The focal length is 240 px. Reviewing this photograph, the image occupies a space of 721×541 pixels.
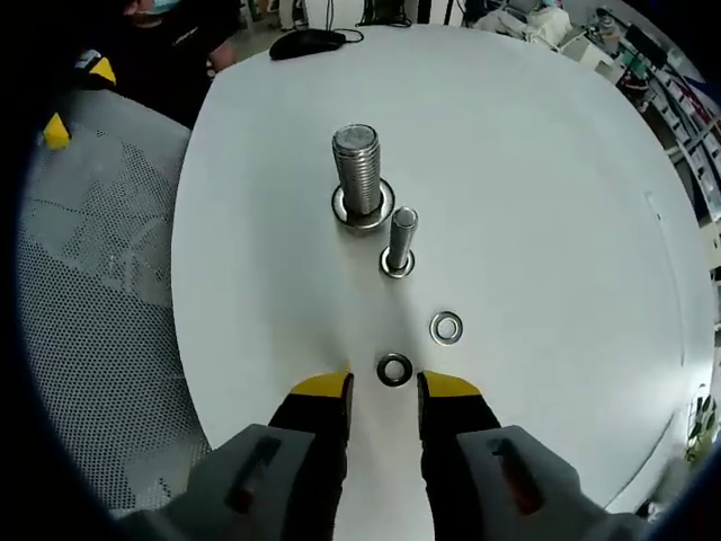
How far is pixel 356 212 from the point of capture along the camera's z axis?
5.03 inches

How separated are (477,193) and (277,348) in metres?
0.169

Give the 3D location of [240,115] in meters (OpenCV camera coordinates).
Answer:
(-0.147, -0.170, 0.190)

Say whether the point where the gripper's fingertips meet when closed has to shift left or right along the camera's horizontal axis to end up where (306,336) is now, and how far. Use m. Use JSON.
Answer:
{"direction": "left", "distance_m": 0.051}

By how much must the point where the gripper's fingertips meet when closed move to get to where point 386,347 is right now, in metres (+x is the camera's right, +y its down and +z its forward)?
(-0.004, -0.012, 0.002)

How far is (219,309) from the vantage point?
137 mm

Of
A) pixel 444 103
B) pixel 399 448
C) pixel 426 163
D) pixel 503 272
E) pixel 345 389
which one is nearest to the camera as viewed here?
pixel 345 389

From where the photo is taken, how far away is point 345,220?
0.131 m

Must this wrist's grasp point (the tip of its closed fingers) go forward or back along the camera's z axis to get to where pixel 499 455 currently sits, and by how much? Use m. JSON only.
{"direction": "back", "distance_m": 0.085}

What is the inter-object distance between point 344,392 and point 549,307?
142 millimetres

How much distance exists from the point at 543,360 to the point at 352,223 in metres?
0.153

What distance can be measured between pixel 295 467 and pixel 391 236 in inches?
3.51

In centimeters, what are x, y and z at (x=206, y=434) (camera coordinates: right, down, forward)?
(-12.7, 12.4, 11.3)

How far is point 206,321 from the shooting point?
13.5 cm

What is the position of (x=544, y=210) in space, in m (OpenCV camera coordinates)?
(0.135, -0.048, 0.150)

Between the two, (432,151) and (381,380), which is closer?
(381,380)

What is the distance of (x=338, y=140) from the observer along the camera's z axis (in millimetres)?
84

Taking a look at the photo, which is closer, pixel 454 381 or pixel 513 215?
pixel 454 381

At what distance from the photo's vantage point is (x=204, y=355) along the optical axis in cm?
12.9

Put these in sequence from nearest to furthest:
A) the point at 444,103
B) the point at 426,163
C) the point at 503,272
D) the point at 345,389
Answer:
the point at 345,389 < the point at 503,272 < the point at 426,163 < the point at 444,103

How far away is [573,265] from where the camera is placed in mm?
138

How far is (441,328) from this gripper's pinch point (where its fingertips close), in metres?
0.035

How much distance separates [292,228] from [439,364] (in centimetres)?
12.6

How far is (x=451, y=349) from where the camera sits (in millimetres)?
128

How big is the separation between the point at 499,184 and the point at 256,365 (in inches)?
8.37

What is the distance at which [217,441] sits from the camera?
0.112 m
